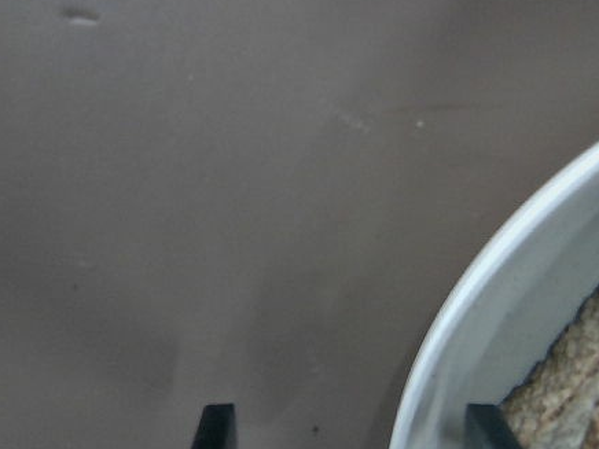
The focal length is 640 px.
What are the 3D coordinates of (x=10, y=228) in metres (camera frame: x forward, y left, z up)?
(0.144, 0.065, -0.001)

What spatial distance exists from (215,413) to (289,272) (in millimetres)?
37

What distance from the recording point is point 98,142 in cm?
13.9

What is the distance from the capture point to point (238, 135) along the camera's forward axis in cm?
14.1

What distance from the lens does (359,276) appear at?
15.5cm

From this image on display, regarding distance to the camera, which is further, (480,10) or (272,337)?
(272,337)

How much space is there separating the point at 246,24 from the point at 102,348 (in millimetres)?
85

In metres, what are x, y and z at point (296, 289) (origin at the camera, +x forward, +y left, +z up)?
(0.155, 0.001, -0.016)

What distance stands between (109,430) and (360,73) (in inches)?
4.31

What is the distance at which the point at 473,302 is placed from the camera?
5.59 inches

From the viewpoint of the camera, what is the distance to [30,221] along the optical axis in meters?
0.14

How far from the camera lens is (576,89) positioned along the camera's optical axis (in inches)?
5.64

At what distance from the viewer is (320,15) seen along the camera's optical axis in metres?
0.13

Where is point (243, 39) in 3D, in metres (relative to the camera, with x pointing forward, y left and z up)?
(0.134, 0.012, 0.039)

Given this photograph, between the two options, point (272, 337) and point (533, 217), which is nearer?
point (533, 217)

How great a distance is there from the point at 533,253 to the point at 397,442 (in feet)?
0.17

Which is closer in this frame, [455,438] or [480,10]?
[480,10]

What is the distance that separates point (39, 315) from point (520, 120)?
0.398ft

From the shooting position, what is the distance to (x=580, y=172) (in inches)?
5.36

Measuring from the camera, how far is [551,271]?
143 mm
